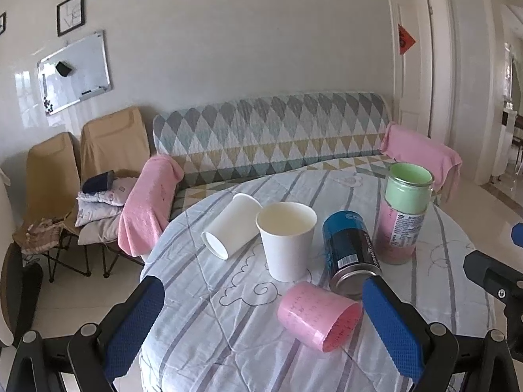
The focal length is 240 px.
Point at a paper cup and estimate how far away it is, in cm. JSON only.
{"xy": [287, 240], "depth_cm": 26.0}
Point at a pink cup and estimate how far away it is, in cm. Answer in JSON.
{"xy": [320, 317], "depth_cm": 20.1}
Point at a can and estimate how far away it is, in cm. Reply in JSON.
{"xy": [350, 256], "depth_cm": 25.9}
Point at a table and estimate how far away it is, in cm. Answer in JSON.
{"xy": [227, 383], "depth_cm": 19.6}
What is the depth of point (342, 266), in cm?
25.4
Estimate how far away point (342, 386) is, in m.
0.179
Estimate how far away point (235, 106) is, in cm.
137.1
